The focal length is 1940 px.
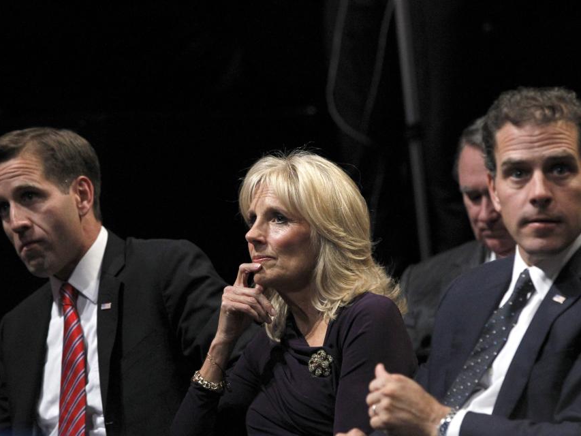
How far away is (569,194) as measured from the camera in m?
4.95

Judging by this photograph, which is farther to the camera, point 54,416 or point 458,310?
point 54,416

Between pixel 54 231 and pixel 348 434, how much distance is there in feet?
7.21

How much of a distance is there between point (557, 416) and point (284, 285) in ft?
4.35

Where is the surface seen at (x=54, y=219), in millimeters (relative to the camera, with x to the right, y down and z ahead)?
(-826, 4, 6768)

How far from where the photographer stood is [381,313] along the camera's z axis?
5266mm

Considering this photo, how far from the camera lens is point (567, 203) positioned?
4.94 meters

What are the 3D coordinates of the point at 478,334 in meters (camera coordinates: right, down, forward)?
(0.51, 0.31, 5.21)

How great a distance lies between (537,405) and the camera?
15.3ft

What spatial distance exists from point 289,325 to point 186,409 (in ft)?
1.33

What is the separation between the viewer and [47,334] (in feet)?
22.8

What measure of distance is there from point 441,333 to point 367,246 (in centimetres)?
44

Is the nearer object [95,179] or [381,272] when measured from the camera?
[381,272]

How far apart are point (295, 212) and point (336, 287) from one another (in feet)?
0.85

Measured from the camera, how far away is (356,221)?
18.8 feet

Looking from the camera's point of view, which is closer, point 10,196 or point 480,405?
point 480,405

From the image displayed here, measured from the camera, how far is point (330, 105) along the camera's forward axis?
8.27 metres

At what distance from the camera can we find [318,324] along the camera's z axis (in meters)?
5.62

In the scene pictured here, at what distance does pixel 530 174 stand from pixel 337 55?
131 inches

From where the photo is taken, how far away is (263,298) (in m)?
5.77

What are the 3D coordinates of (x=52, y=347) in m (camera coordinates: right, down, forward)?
(-0.85, 0.46, 6.89)
